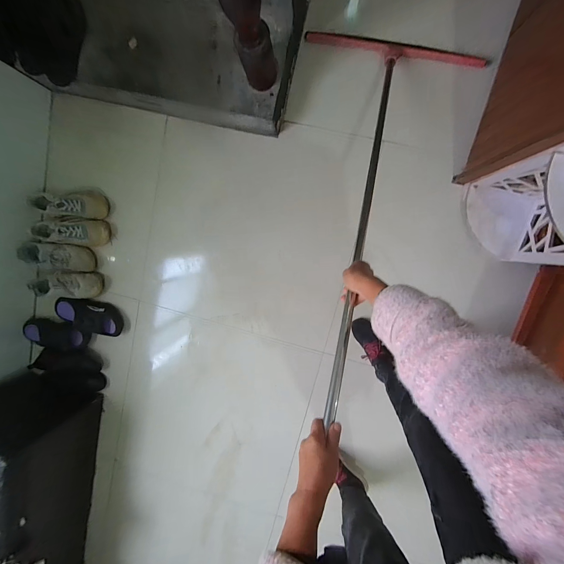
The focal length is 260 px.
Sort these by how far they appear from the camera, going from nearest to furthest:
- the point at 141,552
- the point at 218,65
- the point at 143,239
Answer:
1. the point at 218,65
2. the point at 143,239
3. the point at 141,552

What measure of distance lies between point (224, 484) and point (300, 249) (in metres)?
1.004

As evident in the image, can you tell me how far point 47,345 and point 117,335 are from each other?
0.231 meters

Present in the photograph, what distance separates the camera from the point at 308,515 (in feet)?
1.217

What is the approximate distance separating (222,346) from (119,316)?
1.375ft

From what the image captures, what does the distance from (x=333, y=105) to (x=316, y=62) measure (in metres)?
0.135

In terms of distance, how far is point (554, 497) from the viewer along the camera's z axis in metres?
0.143

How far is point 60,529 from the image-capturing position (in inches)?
36.32

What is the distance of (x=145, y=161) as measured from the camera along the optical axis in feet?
3.196

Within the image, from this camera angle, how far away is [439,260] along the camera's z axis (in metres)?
0.944

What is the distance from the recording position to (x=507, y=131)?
26.91 inches

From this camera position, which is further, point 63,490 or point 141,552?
point 141,552

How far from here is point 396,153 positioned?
87.6cm

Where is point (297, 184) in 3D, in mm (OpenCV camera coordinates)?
(55, -354, 975)

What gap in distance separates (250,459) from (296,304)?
0.655 meters

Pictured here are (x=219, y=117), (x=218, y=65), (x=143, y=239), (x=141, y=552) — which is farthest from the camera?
(x=141, y=552)

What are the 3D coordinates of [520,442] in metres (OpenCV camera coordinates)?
(0.156, 0.105, 0.172)

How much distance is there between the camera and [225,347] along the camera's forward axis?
104.8cm

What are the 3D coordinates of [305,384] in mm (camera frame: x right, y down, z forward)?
(93, 404, 1032)

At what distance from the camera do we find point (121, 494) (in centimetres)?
108.8

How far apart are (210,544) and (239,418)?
1.809 feet

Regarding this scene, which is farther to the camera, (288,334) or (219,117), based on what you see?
(288,334)

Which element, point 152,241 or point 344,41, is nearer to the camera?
point 344,41
